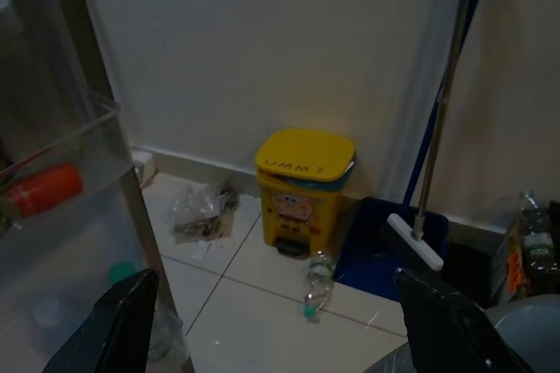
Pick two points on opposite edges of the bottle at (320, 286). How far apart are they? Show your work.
Real span ≈ 6.3 cm
Opposite edges: (308, 285), (332, 287)
Span in pixels = √((332 − 308)² + (287 − 285)²) = 24 px
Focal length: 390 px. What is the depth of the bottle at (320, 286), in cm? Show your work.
Distance = focal length × real span / span in pixels = 390 × 6.3 / 24 = 102.4 cm
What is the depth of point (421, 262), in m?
1.002
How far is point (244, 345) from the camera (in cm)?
94.7
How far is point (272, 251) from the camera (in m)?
1.148
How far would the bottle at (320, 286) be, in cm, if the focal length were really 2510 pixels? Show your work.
Distance = focal length × real span / span in pixels = 2510 × 6.3 / 24 = 658.9 cm
